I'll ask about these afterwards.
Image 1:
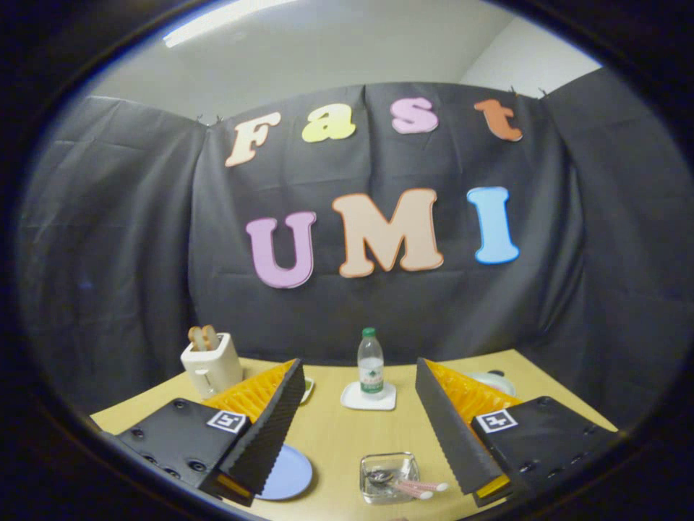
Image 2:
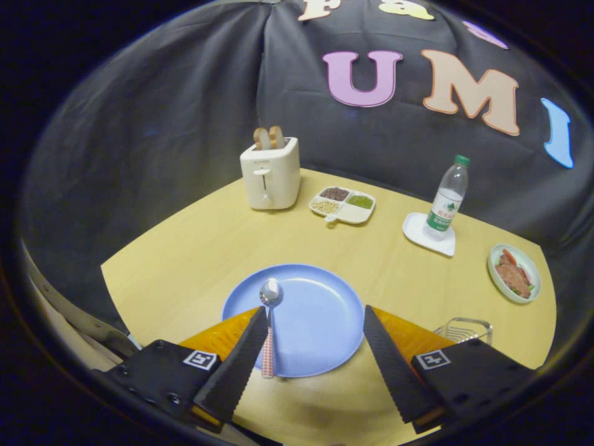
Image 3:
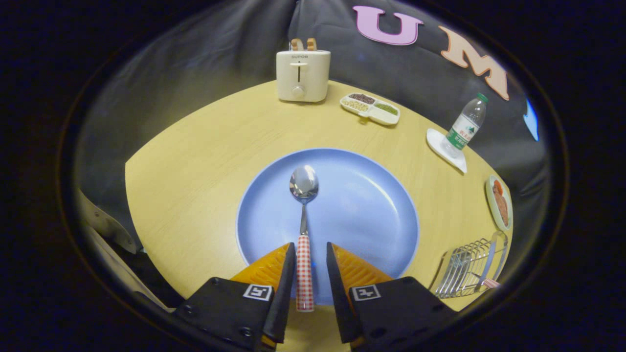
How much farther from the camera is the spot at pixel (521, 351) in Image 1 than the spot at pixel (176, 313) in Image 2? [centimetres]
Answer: 33.5 cm
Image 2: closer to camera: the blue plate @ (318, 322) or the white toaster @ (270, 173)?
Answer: the blue plate
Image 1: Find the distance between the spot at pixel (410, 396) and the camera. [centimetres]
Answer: 50.0 cm
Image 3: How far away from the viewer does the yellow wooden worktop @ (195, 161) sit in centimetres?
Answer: 23.9 cm
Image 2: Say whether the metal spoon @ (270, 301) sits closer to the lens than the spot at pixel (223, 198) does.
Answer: yes
